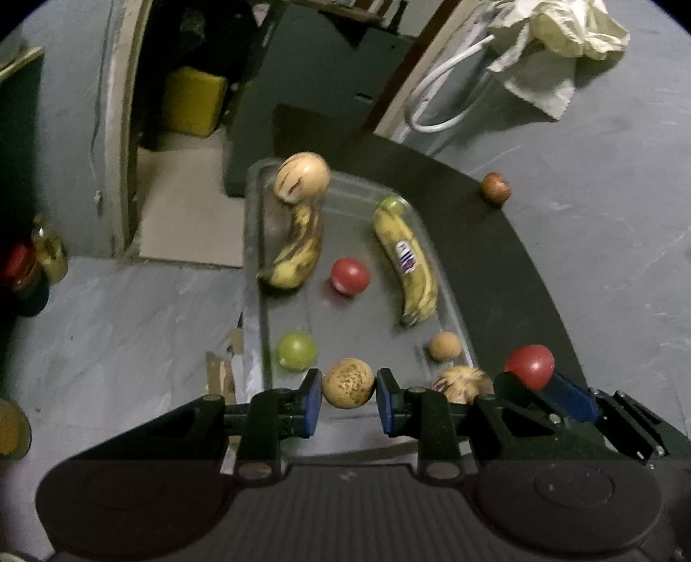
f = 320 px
[request] I'd like the distance from the camera to the spot at pixel (x=296, y=532). I need it in m. Round it. Digits only.
[reply] 0.04
[request] I'd like the distance from the camera to the spot at pixel (x=477, y=94). I need it in m. Round it. Digits only.
[reply] 0.65
[request] I'd like the distance from the camera to the spot at pixel (x=208, y=207). I need it in m. Round it. Digits only.
[reply] 1.21
[request] I'd like the distance from the camera to the spot at pixel (x=173, y=134). I need it in m. Round it. Digits only.
[reply] 1.36
